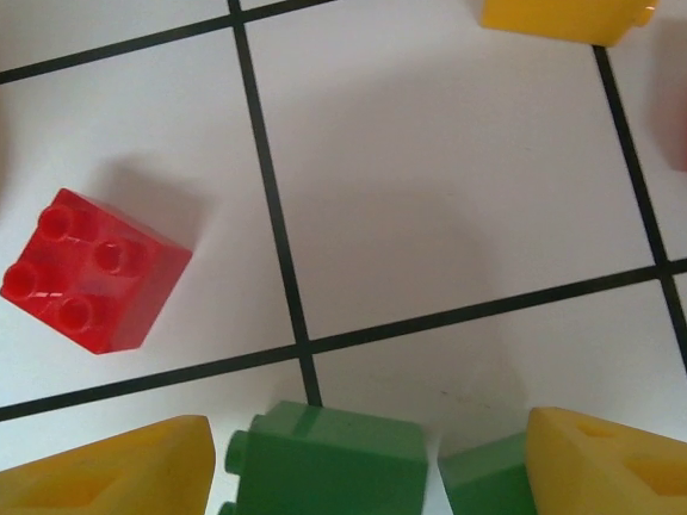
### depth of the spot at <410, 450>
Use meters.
0.101 m.

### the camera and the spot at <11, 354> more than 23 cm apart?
No.

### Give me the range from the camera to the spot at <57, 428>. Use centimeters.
13.3 cm.

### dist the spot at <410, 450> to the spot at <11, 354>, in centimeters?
11.7 cm.

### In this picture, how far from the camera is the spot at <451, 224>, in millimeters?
130 mm.

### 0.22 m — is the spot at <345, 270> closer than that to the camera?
Yes.

